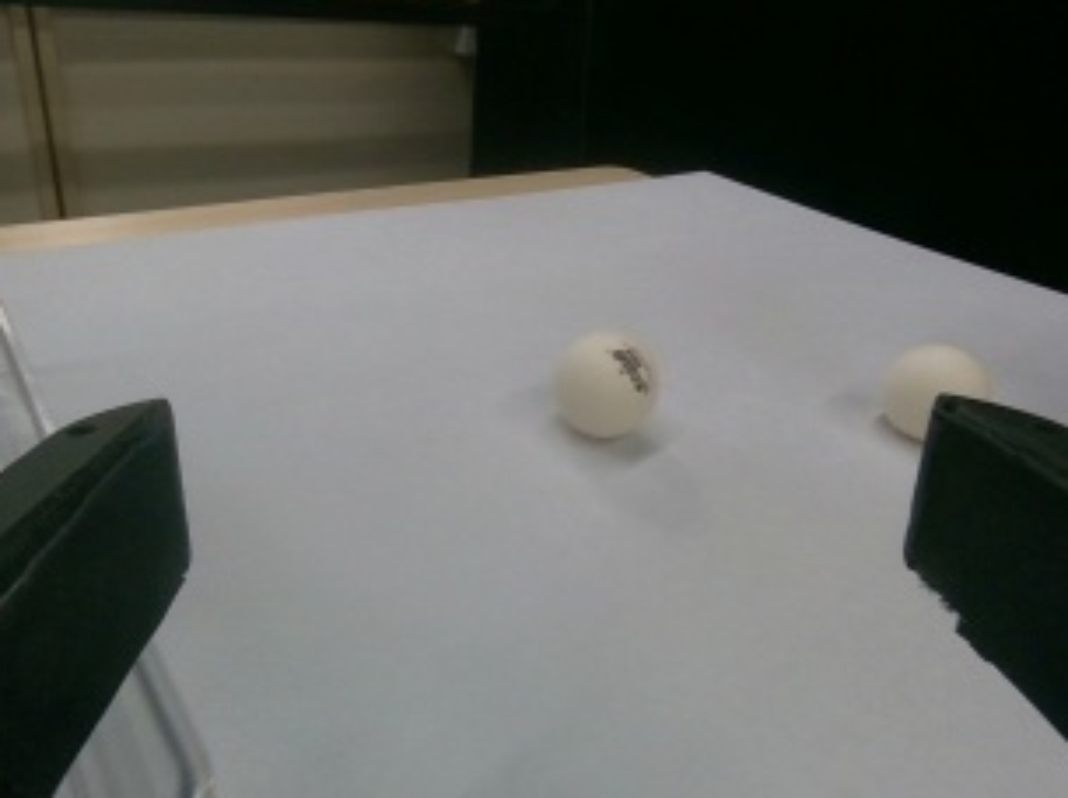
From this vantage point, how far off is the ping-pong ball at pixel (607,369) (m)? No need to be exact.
0.27 meters
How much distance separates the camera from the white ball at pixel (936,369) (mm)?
299 millimeters
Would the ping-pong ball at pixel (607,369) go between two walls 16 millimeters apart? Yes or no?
No
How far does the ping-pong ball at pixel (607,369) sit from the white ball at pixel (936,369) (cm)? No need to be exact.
14 centimeters
